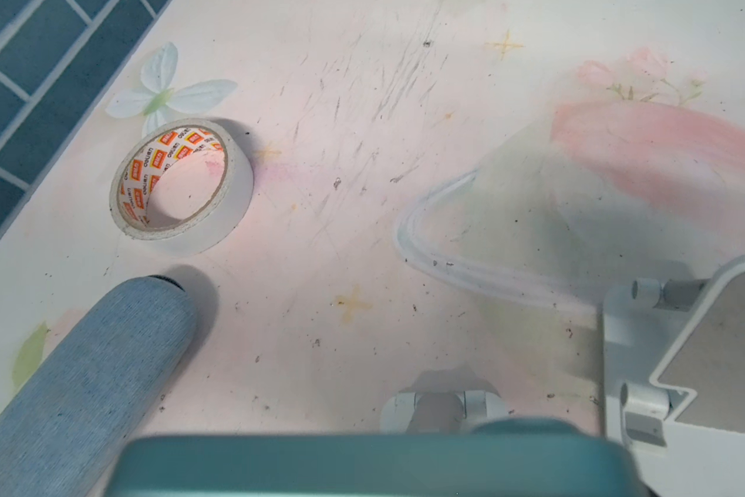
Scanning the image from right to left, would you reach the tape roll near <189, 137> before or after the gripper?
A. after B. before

A

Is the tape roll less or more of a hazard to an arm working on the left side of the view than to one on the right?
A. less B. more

B

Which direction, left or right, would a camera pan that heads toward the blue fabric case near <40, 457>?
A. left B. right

A

